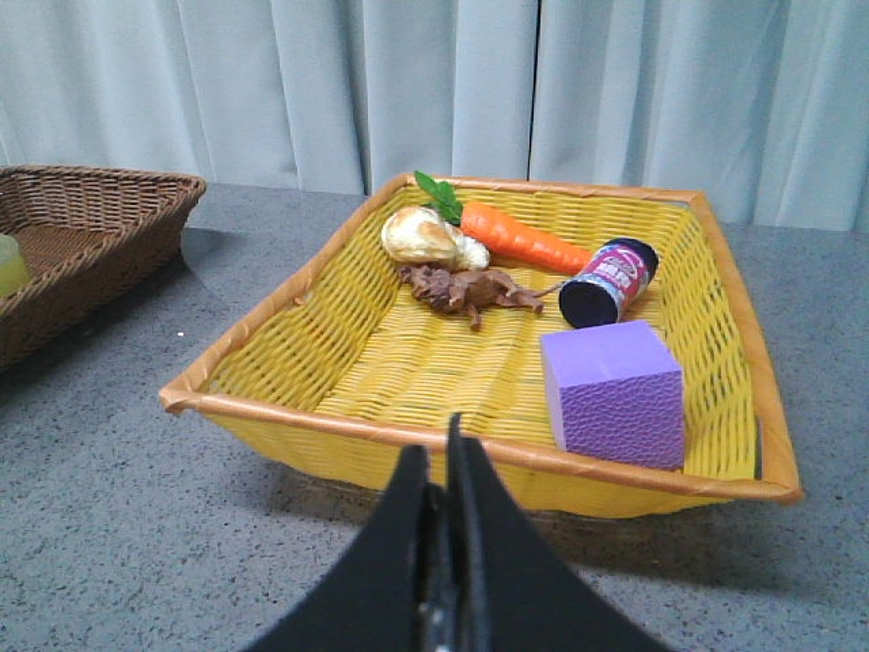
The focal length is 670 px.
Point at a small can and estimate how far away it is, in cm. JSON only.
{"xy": [595, 298], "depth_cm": 48.6}
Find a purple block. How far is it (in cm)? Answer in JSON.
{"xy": [614, 379], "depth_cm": 32.7}
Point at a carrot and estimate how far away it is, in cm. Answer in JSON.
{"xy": [508, 237], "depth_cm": 58.5}
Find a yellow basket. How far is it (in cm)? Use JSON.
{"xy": [340, 372], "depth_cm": 45.2}
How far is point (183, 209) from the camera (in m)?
0.601
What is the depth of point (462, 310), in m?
0.530
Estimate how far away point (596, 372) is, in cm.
33.4
